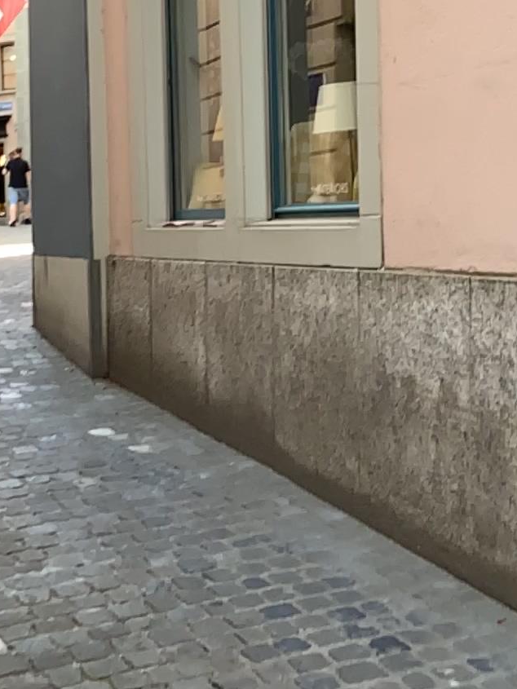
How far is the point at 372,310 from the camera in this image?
4265 millimetres

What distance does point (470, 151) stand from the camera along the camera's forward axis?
3766mm

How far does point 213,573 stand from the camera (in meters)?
3.89

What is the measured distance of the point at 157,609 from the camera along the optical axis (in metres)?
3.61

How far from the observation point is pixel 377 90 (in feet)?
13.7

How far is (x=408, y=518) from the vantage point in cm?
411

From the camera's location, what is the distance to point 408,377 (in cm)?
409

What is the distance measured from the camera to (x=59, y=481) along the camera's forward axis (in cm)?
477
